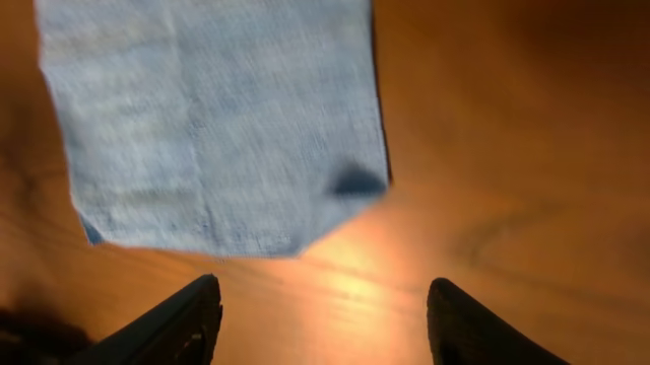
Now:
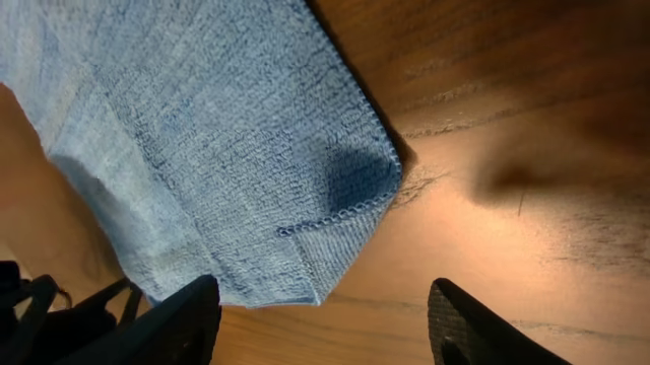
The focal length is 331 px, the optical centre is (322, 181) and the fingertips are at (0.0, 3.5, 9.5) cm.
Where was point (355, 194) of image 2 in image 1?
[352, 192]
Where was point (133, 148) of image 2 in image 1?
[178, 105]
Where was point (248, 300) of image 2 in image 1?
[217, 250]
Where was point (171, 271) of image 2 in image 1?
[146, 211]
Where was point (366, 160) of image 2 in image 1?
[370, 178]
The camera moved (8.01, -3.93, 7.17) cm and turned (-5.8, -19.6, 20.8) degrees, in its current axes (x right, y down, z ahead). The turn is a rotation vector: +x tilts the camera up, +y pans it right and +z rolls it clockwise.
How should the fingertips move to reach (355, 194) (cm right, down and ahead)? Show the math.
In image 1: (352, 192)
Lens distortion: small
With the camera's turn undone = (352, 192) rotated by (5.8, 19.6, -20.8) degrees = (468, 124)
Disparity in x = 468 - 355 = 113 px
Pixels from centre = 468 - 322 = 146 px
Depth = (focal length * move right - pixels from centre * move ahead) / disparity = (331 * 8.01 - 146 * 7.17) / 113 = (2651.31 - 1046.82) / 113 = 1604.49 / 113 = 14.2 cm
Right of the camera = (x - centre x) * depth / focal length = (355 - 322) * 14.2 / 331 = 1.4 cm
Down from the camera = (y - centre y) * depth / focal length = (194 - 181) * 14.2 / 331 = 0.6 cm
From the fingertips = (right, down, depth) - fingertips = (1.4, 0.6, 14.2) - (0.0, 3.5, 9.5) = (1.4, -2.9, 4.7) cm
If I closed now, would that point be between the fingertips? no
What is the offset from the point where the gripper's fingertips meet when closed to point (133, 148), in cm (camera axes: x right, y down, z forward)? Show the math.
In image 1: (178, 105)
Lens distortion: small
With the camera's turn undone = (178, 105) rotated by (5.8, 19.6, -20.8) degrees = (274, 111)
Disparity in x = 274 - 133 = 141 px
Pixels from centre = 274 - 322 = -48 px
Depth = (focal length * move right - pixels from centre * move ahead) / disparity = (331 * 8.01 - (-48) * 7.17) / 141 = (2651.31 - (-344.16)) / 141 = 2995.47 / 141 = 21.2 cm
Right of the camera = (x - centre x) * depth / focal length = (133 - 322) * 21.2 / 331 = -12.1 cm
Down from the camera = (y - centre y) * depth / focal length = (148 - 181) * 21.2 / 331 = -2.1 cm
From the fingertips = (right, down, depth) - fingertips = (-12.1, -2.1, 21.2) - (0.0, 3.5, 9.5) = (-12.1, -5.6, 11.7) cm
If I closed now, would that point be between the fingertips? no
